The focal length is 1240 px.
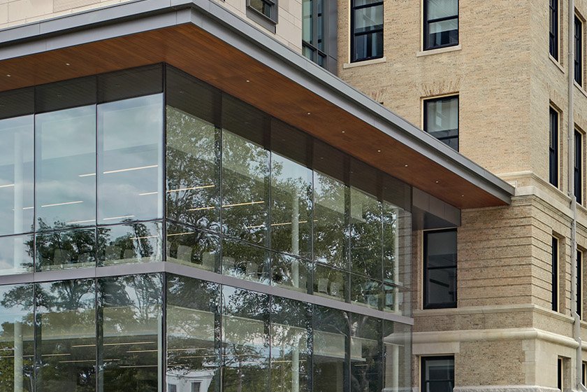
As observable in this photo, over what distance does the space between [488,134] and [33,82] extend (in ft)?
55.7

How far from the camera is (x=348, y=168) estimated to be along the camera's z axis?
31.3 meters

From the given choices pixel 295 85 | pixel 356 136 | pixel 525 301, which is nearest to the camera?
pixel 295 85

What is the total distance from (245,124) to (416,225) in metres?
12.4

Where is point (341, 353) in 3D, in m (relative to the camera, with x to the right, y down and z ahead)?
(1.12, 3.78, 30.57)

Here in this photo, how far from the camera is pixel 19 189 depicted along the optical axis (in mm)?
24335

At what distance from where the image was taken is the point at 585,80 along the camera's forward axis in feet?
144

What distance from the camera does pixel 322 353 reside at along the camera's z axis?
96.5 ft

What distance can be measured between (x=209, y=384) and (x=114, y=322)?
231 centimetres

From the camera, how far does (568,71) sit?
135 ft

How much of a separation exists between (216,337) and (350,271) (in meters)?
7.54

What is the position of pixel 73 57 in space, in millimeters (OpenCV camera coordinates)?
(-4052, -2541, 22496)

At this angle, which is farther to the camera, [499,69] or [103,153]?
[499,69]

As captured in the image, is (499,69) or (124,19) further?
(499,69)

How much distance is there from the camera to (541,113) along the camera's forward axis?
124 ft

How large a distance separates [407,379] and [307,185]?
9048mm

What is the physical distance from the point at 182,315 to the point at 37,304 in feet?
9.51

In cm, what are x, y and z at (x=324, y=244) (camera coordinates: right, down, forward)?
(72, 115, 2995)

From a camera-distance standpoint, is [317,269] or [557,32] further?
[557,32]

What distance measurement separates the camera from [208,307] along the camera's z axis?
24.2 meters

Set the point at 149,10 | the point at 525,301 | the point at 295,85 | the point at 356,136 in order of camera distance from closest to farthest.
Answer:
1. the point at 149,10
2. the point at 295,85
3. the point at 356,136
4. the point at 525,301

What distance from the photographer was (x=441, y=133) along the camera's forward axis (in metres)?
38.0

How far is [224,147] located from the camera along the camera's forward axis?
25221mm
